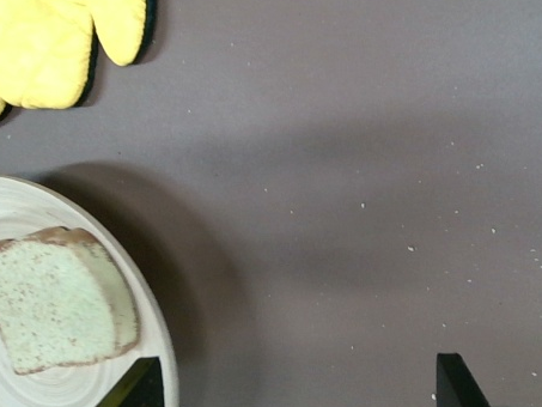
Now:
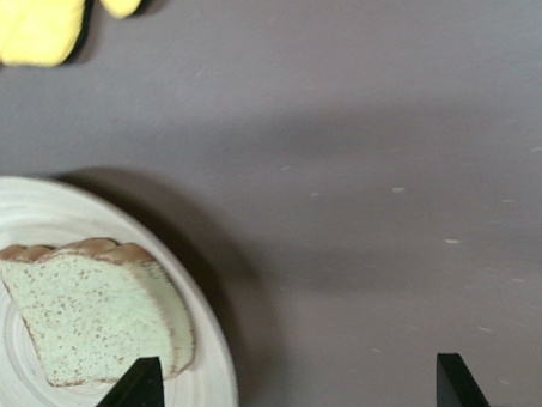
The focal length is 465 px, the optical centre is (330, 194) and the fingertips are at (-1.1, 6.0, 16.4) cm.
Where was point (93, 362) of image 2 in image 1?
[51, 346]
